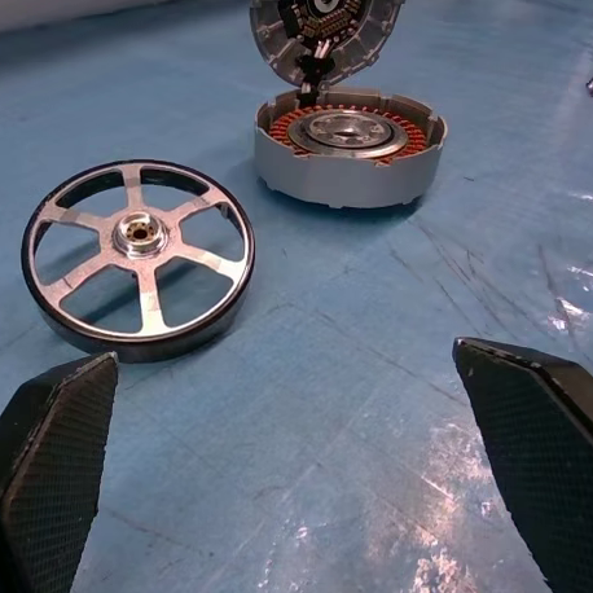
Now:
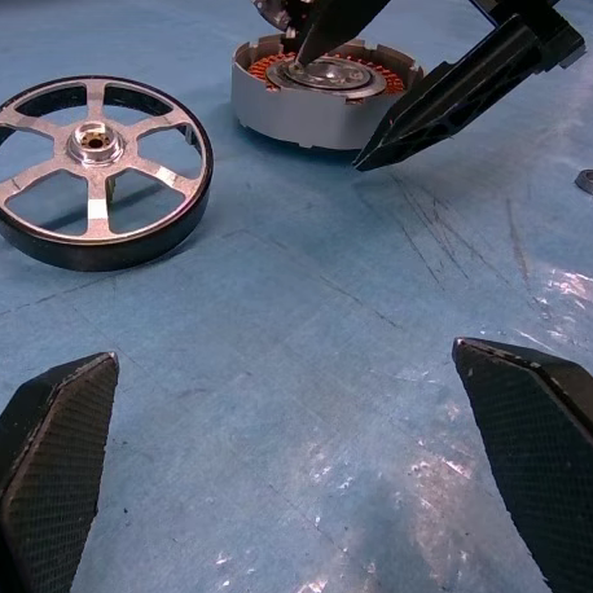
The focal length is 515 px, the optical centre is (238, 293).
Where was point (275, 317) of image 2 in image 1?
[334, 400]
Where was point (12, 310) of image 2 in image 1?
hidden
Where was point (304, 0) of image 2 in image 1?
[318, 56]
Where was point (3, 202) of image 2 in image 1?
[57, 304]
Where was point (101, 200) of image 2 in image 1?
[152, 292]
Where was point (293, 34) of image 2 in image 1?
[308, 89]
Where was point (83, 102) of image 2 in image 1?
[118, 186]
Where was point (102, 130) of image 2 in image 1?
[146, 220]
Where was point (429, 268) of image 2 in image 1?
[475, 331]
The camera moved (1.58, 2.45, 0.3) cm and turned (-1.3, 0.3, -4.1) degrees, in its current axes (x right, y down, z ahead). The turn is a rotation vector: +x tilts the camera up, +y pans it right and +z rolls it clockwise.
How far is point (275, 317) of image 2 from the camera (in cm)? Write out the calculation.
Same point in image 1: (334, 400)
Lens distortion: small
With the camera's turn undone = (334, 400) rotated by (1.3, -0.3, 4.1) degrees = (323, 394)
Parallax in y = 394 - 317 = 77 px
Pixels from centre = 394 - 293 = 101 px
Depth = (focal length × move down - pixels from centre × move ahead) / parallax = (515 × 2.45 - 101 × 0.3) / 77 = (1261.75 - 30.3) / 77 = 1231.45 / 77 = 16.0 cm
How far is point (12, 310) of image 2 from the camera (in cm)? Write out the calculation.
Same point in image 1: hidden, so can't triangulate
Depth by eye ≈ 15.5 cm
